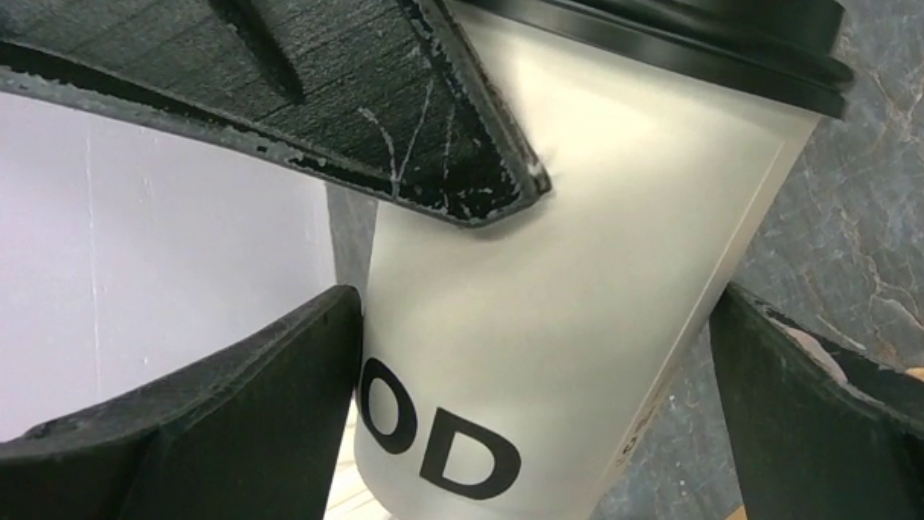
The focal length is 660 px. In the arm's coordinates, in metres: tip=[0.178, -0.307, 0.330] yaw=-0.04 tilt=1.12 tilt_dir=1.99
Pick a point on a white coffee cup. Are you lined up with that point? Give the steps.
White coffee cup: pixel (539, 311)
Spot straight below the gripper: (533, 296)
Error right in the image ~ 0.027 m
Error up in the image ~ 0.001 m
Image right, in the arm's axes = (cos(yaw), sin(yaw)) = (cos(-0.04), sin(-0.04)) = (0.999, -0.040)
Image up, in the arm's axes = (-sin(yaw), cos(yaw)) = (0.040, 0.999)
Move = error right * image right + error up * image up = 0.027 * (0.999, -0.040) + 0.001 * (0.040, 0.999) = (0.027, 0.000) m
New position = tip + move = (0.178, -0.307) + (0.027, 0.000) = (0.205, -0.307) m
Length of the move = sqrt(0.027**2 + 0.000**2) = 0.027 m
Lined up (within 0.02 m)? 0.027 >= 0.02, so no
